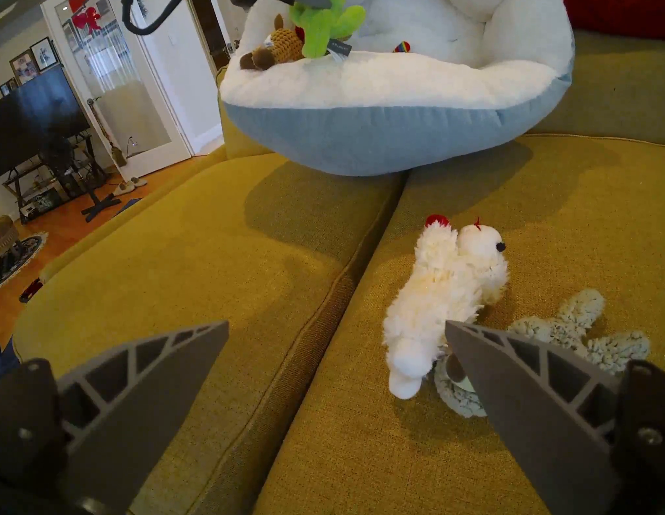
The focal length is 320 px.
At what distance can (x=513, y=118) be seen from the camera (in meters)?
0.324

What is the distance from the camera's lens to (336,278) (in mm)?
398

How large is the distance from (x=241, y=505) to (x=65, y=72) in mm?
4080

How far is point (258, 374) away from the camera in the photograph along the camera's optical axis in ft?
1.014

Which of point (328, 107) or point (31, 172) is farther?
point (31, 172)

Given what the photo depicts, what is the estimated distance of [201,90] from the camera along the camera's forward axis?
334.4 centimetres

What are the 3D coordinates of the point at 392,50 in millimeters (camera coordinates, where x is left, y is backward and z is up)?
(-105, -519, 364)

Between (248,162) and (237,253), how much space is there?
0.373m

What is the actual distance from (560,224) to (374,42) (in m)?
0.449

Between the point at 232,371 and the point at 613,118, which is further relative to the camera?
the point at 613,118

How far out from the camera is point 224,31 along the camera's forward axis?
1.521 m

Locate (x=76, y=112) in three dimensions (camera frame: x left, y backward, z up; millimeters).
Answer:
(2805, -2985, 1558)

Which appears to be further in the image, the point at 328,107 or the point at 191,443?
the point at 328,107

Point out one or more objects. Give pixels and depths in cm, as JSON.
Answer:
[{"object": "grey-beige floppy animal", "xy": [568, 335], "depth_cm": 20.2}, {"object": "fluffy white animal", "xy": [445, 285], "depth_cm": 23.4}]

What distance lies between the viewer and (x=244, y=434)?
0.910 feet

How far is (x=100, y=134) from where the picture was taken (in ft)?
9.693

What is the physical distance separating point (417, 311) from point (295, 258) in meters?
0.224

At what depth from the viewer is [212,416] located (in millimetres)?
282
